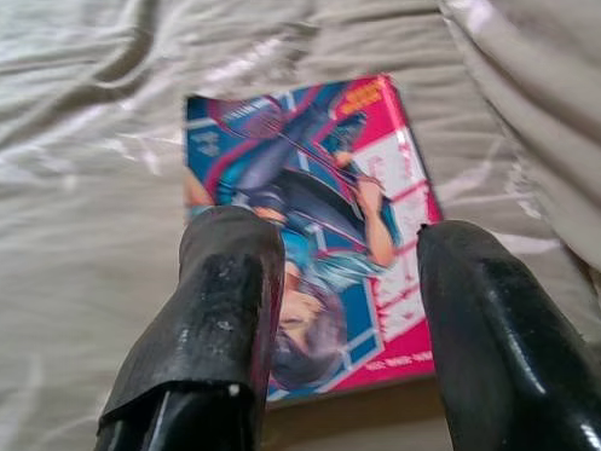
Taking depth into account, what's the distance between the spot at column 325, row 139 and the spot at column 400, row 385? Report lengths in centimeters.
16.1 cm
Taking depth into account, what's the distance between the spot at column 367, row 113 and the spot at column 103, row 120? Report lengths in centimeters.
19.8 cm
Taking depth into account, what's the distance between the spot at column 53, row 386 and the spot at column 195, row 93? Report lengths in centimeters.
22.1 cm
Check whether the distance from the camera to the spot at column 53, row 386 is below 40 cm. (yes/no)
yes
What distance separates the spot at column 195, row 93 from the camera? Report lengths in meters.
0.370 m
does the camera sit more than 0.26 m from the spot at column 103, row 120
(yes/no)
yes
